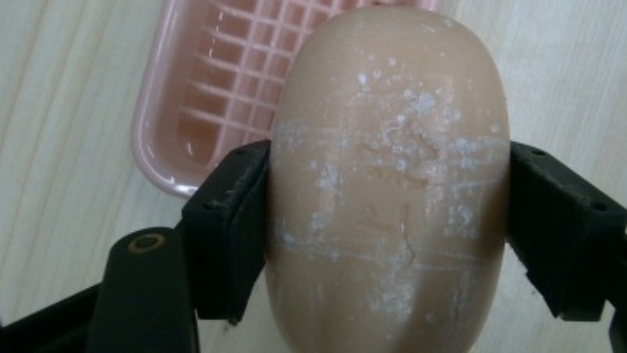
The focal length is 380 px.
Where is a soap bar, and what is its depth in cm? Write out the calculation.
Pixel: (388, 163)
Edge pixels: (269, 177), (506, 185)
Size in pixels = sqrt((506 - 269)^2 + (185 - 177)^2) = 237 px
Physical size: about 5.0 cm
Depth = focal length * physical size / size in pixels = 380 * 5.0 / 237 = 8.0 cm
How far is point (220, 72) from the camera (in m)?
0.14
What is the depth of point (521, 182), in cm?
8.4
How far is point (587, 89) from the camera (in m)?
0.15
